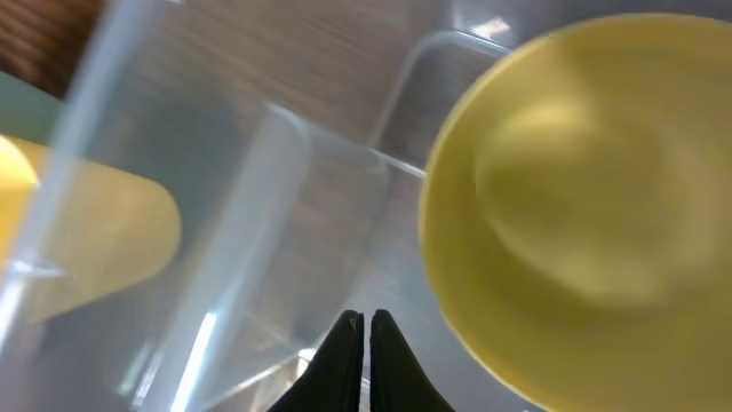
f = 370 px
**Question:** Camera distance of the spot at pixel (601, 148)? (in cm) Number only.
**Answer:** 13.3

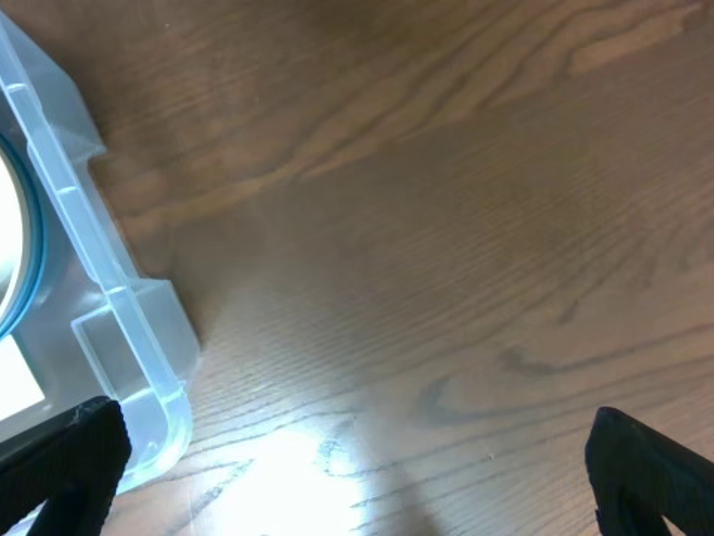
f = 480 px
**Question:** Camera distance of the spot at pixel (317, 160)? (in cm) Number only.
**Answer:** 35.4

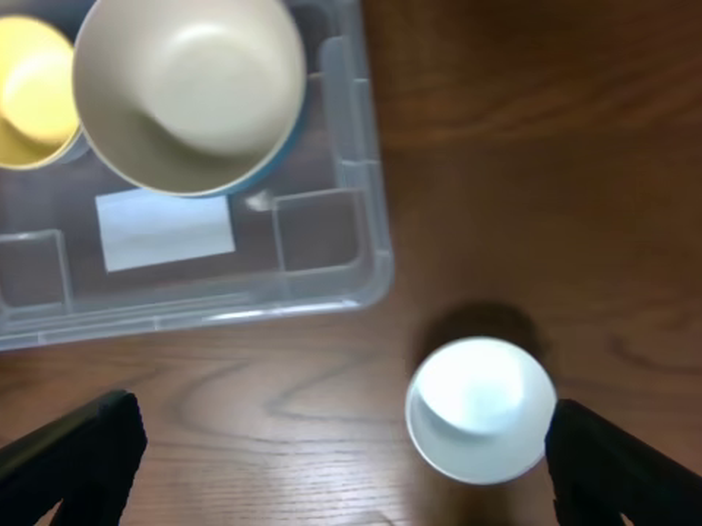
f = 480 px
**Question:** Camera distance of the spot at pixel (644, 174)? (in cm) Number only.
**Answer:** 41.6

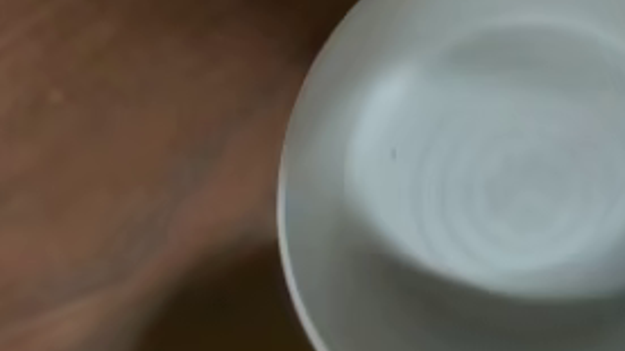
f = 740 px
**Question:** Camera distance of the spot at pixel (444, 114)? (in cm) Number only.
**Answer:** 19.8

